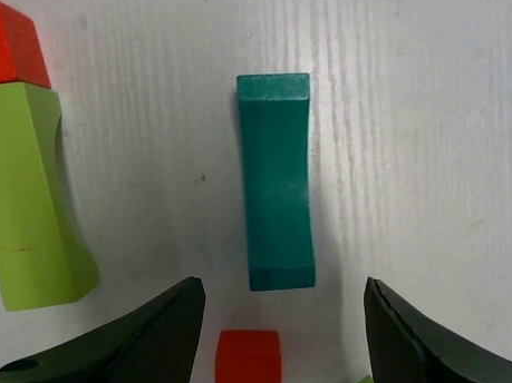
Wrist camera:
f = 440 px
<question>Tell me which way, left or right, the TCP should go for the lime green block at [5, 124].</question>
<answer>Left.</answer>
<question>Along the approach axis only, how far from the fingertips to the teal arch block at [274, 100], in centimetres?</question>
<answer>Around 4.9 centimeters.</answer>
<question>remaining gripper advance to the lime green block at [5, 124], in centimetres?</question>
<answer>Around 3.5 centimeters.</answer>
